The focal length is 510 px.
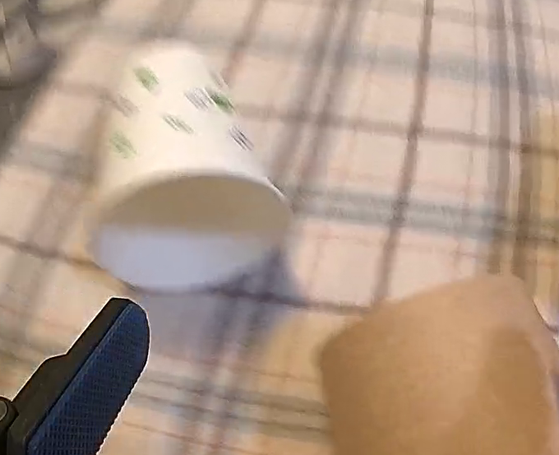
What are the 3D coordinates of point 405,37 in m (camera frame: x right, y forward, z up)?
(0.070, 0.266, 0.107)

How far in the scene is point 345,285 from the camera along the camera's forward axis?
0.206m

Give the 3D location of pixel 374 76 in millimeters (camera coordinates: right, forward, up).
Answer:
(49, 254, 79)

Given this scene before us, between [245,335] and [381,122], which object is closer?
[245,335]

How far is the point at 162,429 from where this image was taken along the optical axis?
183 millimetres

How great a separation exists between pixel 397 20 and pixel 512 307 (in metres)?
0.203

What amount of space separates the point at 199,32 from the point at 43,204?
13.1 cm

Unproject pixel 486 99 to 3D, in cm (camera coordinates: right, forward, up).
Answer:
(10.8, 24.4, 6.6)

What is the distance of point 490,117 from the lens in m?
0.239

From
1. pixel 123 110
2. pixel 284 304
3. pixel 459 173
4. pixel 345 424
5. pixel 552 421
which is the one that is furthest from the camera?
pixel 459 173

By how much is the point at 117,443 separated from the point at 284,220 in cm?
11.1

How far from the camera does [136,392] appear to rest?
0.621ft

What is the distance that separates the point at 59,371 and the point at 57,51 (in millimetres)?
1036

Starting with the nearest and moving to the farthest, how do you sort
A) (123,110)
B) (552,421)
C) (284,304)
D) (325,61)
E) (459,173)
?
1. (552,421)
2. (123,110)
3. (284,304)
4. (459,173)
5. (325,61)

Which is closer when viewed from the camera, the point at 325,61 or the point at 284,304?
the point at 284,304

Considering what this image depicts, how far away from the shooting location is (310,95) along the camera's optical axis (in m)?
0.250

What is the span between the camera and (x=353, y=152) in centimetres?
23.4

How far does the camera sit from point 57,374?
8.6 cm

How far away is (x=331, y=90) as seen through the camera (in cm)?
25.1

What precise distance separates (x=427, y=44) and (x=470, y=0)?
0.056 m

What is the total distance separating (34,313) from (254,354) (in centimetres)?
10.0

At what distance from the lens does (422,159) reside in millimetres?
230

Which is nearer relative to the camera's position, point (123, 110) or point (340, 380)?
point (340, 380)
